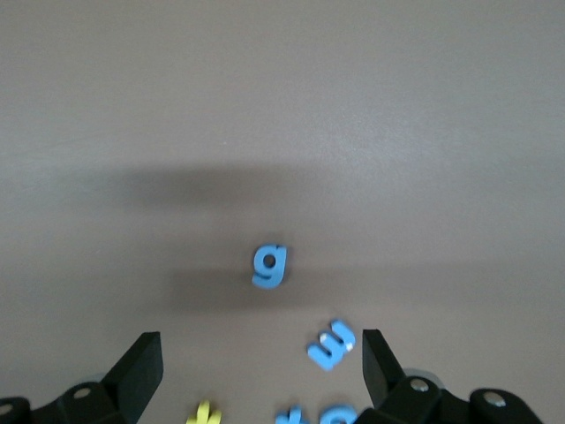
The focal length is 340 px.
How far am I from the blue letter at (x=267, y=277), measured at the fingertips, in millimetres? Answer in a sentence. -> The gap from the gripper tips to the blue letter at (x=267, y=277) is around 99 mm.
